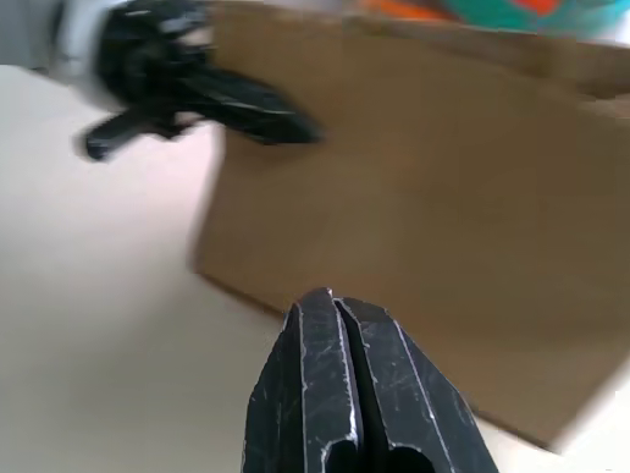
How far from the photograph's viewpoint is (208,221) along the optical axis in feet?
0.791

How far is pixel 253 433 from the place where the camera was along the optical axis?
0.062 meters

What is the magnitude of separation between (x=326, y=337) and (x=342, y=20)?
0.146 metres

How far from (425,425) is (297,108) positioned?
0.166 metres

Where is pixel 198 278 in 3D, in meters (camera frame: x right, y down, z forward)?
(-0.068, 0.024, 0.277)

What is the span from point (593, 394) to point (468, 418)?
0.145 meters

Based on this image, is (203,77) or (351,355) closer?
(351,355)

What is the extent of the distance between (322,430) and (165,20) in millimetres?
216

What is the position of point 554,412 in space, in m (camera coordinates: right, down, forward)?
(0.092, 0.067, 0.184)

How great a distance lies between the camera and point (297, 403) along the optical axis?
0.061 meters

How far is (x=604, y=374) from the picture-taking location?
175 millimetres

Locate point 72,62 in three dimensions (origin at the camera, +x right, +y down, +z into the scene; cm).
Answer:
(-11.7, -8.4, 22.9)

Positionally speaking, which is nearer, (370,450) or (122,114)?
(370,450)

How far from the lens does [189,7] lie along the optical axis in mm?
225

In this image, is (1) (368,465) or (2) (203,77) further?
(2) (203,77)

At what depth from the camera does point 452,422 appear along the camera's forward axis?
0.061 m

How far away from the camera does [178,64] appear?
216 millimetres

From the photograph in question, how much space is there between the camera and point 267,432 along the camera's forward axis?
2.38 inches

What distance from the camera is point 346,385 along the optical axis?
0.064 meters

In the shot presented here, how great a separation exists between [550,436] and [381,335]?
0.501 feet
